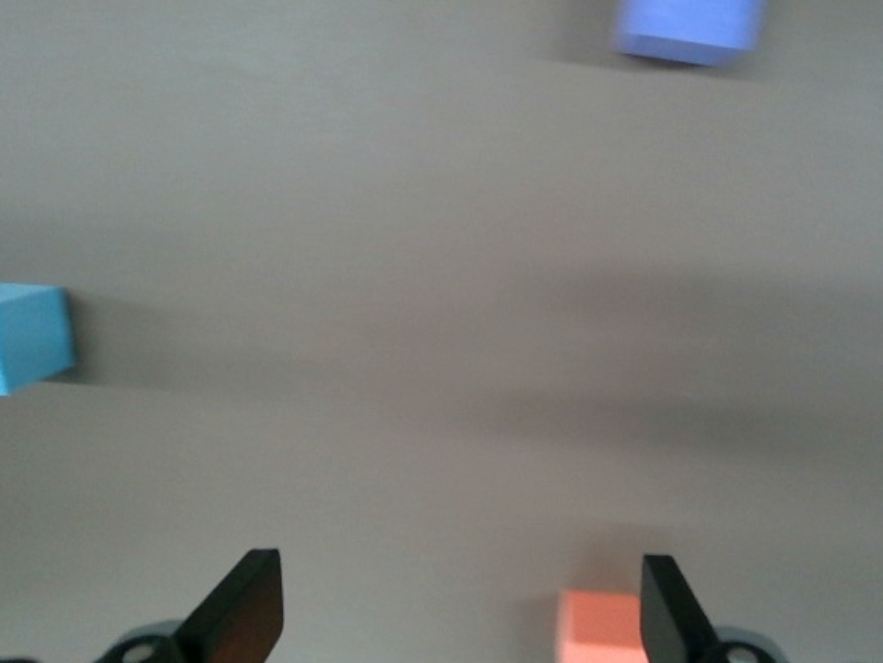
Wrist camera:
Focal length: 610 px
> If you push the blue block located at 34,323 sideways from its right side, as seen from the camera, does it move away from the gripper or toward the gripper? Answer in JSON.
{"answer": "away from the gripper"}
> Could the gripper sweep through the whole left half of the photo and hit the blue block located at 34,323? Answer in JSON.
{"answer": "yes"}
